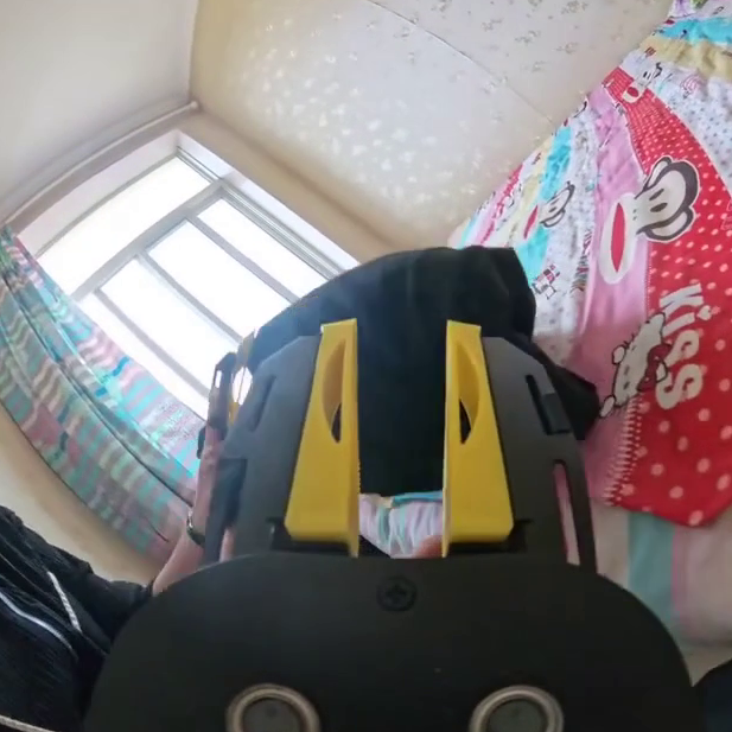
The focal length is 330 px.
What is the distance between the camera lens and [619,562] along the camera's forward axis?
12.7cm

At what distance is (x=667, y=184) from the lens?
244 mm

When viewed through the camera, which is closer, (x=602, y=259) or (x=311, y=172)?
(x=602, y=259)

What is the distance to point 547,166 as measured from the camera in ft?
2.689

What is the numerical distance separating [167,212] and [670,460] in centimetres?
245.1

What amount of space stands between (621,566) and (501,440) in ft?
0.475

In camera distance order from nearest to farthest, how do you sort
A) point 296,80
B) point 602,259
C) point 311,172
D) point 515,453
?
point 515,453 < point 602,259 < point 296,80 < point 311,172

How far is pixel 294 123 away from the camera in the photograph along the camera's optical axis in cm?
169.7

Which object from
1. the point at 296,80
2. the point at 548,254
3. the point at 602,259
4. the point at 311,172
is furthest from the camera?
the point at 311,172

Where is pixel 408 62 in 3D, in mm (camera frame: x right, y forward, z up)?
(167, 1118, 1379)

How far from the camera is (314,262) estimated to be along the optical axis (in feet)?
7.038

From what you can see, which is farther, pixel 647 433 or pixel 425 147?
pixel 425 147

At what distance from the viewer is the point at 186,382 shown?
1.647 metres

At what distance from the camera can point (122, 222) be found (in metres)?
1.740

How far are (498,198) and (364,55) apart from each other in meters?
0.991

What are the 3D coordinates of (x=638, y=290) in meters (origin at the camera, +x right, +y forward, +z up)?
(0.239, 0.226, 0.063)

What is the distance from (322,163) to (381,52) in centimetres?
82.2

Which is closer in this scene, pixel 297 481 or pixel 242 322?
pixel 297 481

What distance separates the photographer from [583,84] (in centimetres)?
82.3

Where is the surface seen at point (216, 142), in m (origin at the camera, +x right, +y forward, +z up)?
(-1.091, 1.896, 1.529)

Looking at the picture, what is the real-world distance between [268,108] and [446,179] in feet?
4.113

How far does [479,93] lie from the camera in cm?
109.1

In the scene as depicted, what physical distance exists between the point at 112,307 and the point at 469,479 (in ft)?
6.963
